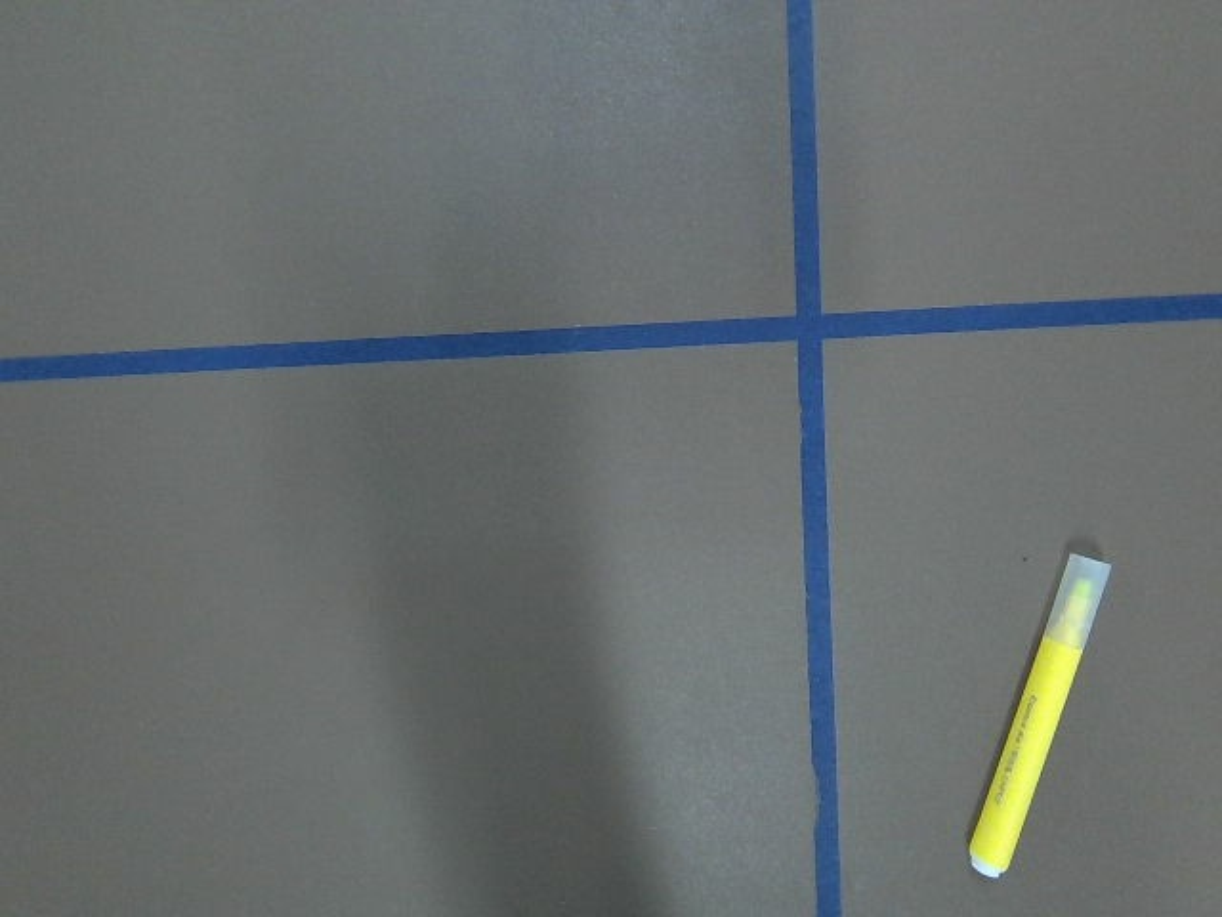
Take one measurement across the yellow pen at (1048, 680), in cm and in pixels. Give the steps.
True size: about 13.3 cm
Opposite edges: (982, 874), (1091, 558)
Apparent size = sqrt((1091 - 982)^2 + (874 - 558)^2) = 334 px
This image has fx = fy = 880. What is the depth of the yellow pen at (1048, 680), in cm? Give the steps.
Distance from the camera = focal length * true size / apparent size = 880 * 13.3 / 334 = 35.0 cm
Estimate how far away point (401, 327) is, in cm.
36.6
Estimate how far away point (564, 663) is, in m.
0.369
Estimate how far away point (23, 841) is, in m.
0.387
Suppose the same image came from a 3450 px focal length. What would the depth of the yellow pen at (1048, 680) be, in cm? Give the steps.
Distance from the camera = focal length * true size / apparent size = 3450 * 13.3 / 334 = 137.4 cm
